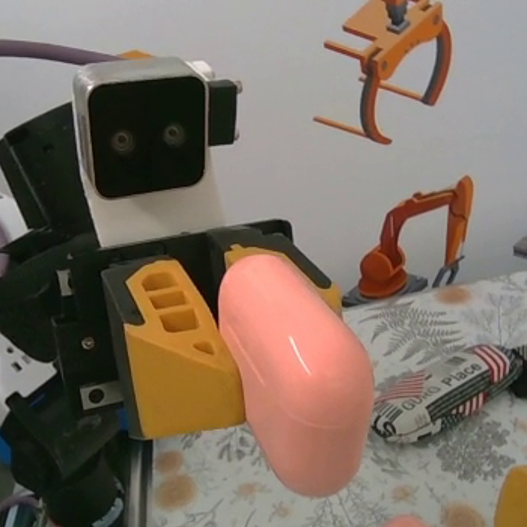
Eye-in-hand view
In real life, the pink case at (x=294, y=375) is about 6.0 centimeters long.
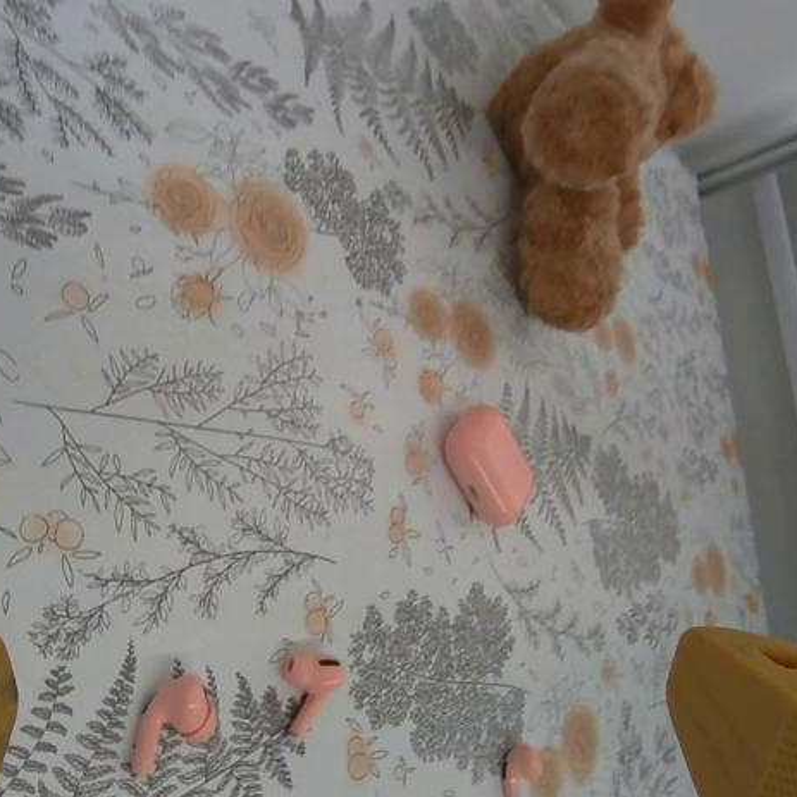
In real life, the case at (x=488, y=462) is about 6.0 centimeters long.
